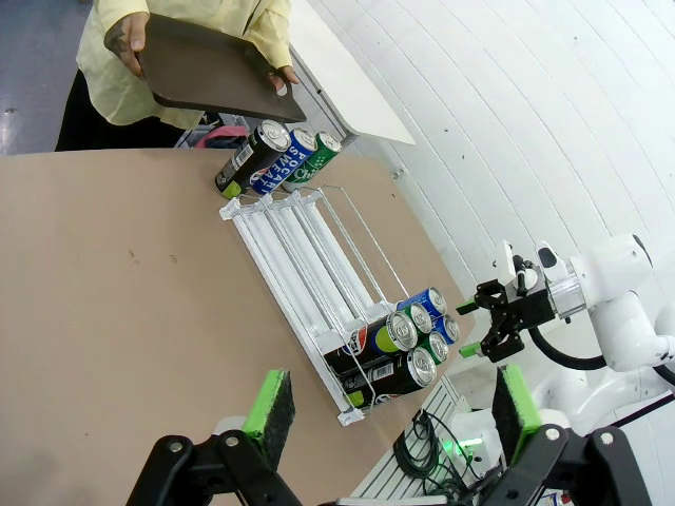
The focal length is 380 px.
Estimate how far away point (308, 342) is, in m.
0.560
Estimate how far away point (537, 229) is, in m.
1.733
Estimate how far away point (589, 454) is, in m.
0.080
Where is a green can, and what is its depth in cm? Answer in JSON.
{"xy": [329, 147], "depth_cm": 64.7}
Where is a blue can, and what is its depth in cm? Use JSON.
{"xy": [303, 141], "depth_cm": 59.1}
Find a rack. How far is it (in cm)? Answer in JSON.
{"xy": [329, 294], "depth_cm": 65.1}
